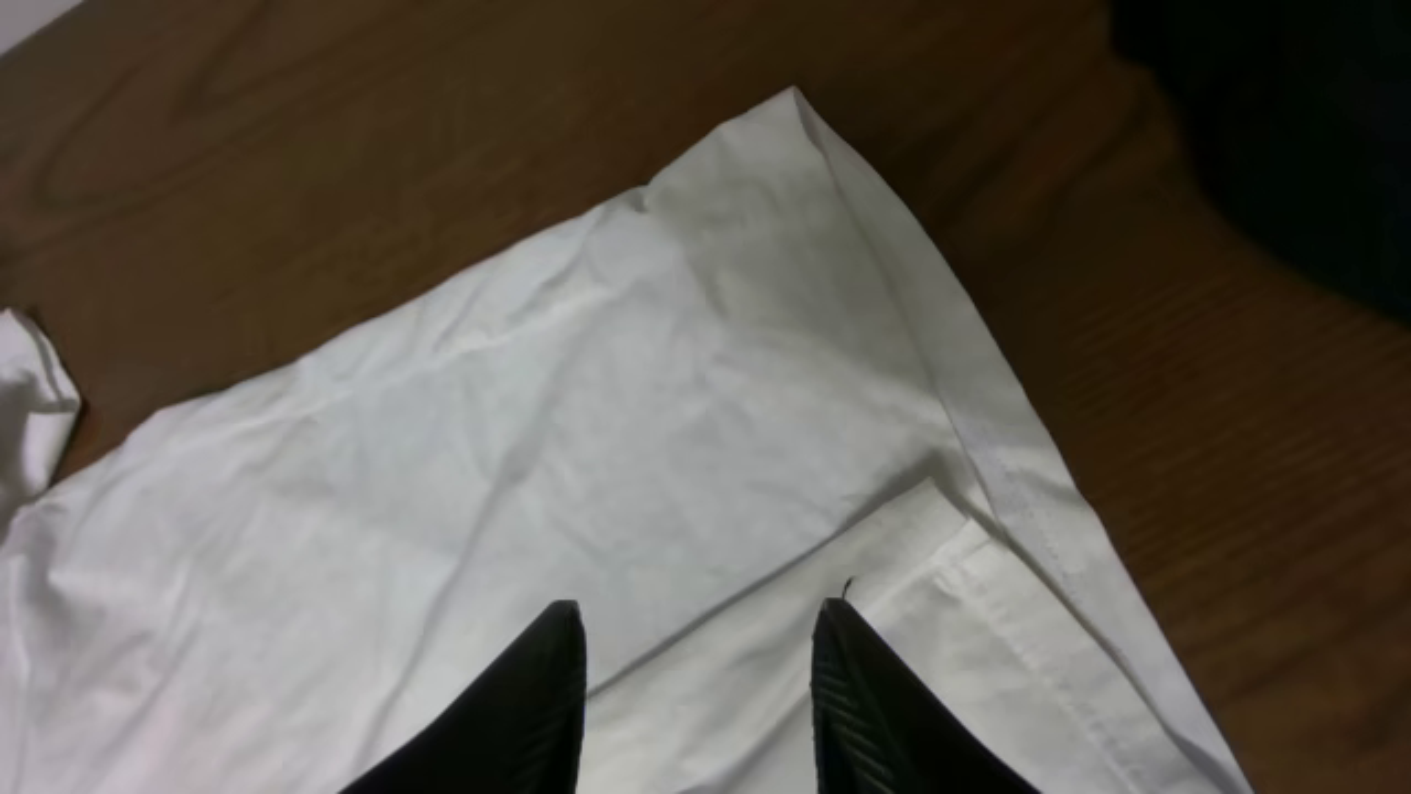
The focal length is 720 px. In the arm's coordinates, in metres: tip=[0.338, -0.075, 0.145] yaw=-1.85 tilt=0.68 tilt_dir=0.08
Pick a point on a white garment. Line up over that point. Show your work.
White garment: at (625, 417)
Going straight down, the gripper lands at: (825, 586)
Gap right in the picture ≈ -0.073 m
Gap up in the picture ≈ 0.060 m
Picture right, in the arm's axes = (cos(yaw), sin(yaw)) = (cos(-1.85), sin(-1.85)) = (-0.276, -0.961)
Picture up, in the arm's axes = (-sin(yaw), cos(yaw)) = (0.961, -0.276)
Move = gap right × picture right + gap up × picture up = -0.073 × (-0.276, -0.961) + 0.060 × (0.961, -0.276) = (0.078, 0.054) m
Goal = tip + move = (0.338, -0.075) + (0.078, 0.054) = (0.416, -0.021) m
Distance to move = √(0.078² + 0.054²) = 0.095 m
Lined up to begin with (within 0.02 m)? 0.095 ≥ 0.02, so no
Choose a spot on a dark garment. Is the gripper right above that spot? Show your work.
Dark garment: at (1282, 69)
Going straight down, the gripper lands at: (825, 586)
Gap right in the picture ≈ 0.136 m
Gap up in the picture ≈ 0.147 m
Picture right, in the arm's axes = (cos(yaw), sin(yaw)) = (cos(-1.85), sin(-1.85)) = (-0.276, -0.961)
Picture up, in the arm's axes = (-sin(yaw), cos(yaw)) = (0.961, -0.276)
Move = gap right × picture right + gap up × picture up = 0.136 × (-0.276, -0.961) + 0.147 × (0.961, -0.276) = (0.104, -0.171) m
Goal = tip + move = (0.338, -0.075) + (0.104, -0.171) = (0.442, -0.246) m
Distance to move = √(0.104² + (-0.171)²) = 0.200 m
Lined up (within 0.02 m)? 0.200 ≥ 0.02, so no
